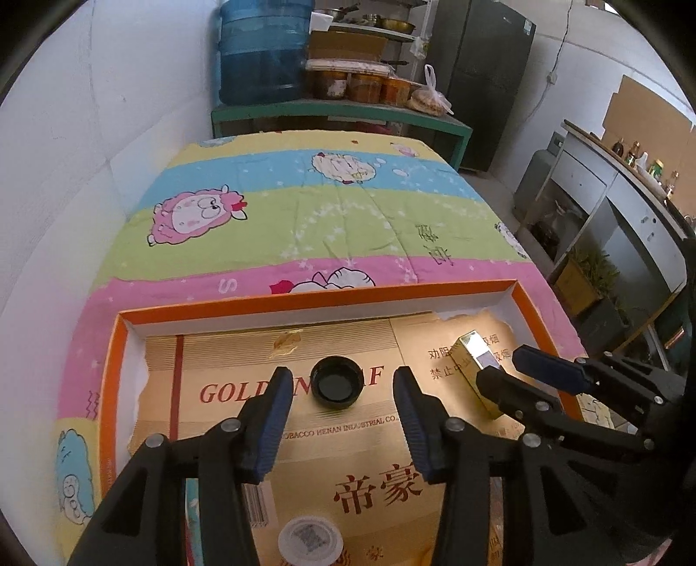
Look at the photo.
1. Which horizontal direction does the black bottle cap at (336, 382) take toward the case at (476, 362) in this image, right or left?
right
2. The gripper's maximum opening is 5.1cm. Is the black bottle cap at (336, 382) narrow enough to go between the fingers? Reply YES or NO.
YES
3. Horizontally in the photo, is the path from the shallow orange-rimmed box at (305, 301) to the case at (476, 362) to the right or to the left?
right
